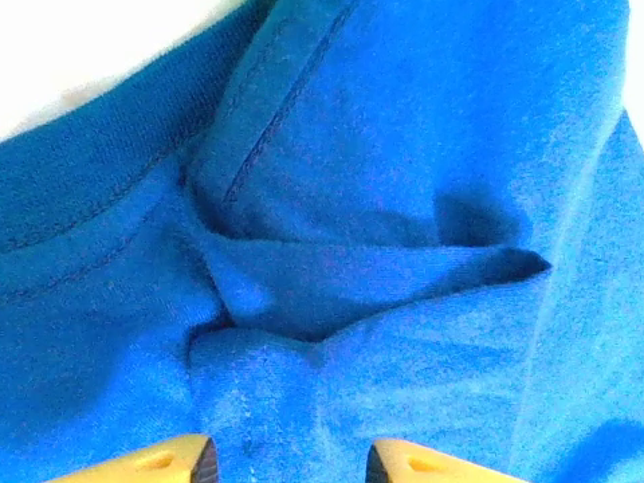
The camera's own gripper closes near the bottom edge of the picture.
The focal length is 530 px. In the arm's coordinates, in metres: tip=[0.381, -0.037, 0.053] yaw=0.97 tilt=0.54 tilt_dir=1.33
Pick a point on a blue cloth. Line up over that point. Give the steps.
Blue cloth: at (366, 215)
Spot straight below the gripper: (233, 398)
Error right in the picture: about 0.030 m
Error up in the picture: about 0.040 m
Picture right, in the arm's axes = (cos(yaw), sin(yaw)) = (cos(0.97), sin(0.97)) = (0.565, 0.825)
Picture up, in the arm's axes = (-sin(yaw), cos(yaw)) = (-0.825, 0.565)
Move = error right * picture right + error up * picture up = 0.030 * (0.565, 0.825) + 0.040 * (-0.825, 0.565) = (-0.016, 0.047) m
Target = tip + move = (0.381, -0.037) + (-0.016, 0.047) = (0.365, 0.010) m
Distance to move = sqrt((-0.016)^2 + 0.047^2) = 0.050 m
Lined up before the move (within 0.02 m)? 0.050 >= 0.02, so no
